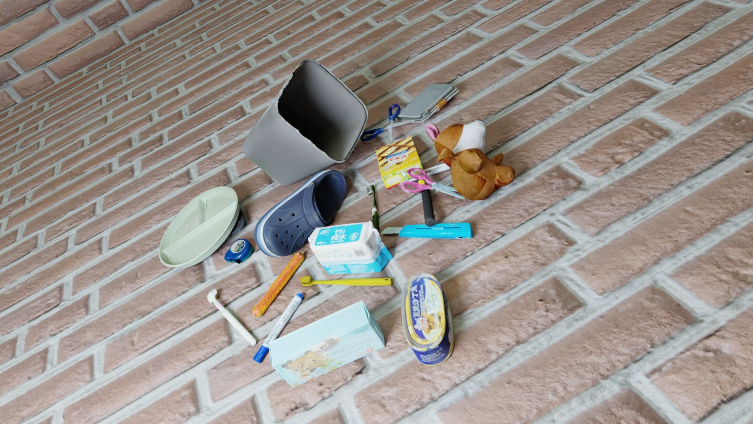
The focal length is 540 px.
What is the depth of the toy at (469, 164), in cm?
105.0
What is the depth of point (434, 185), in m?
1.062
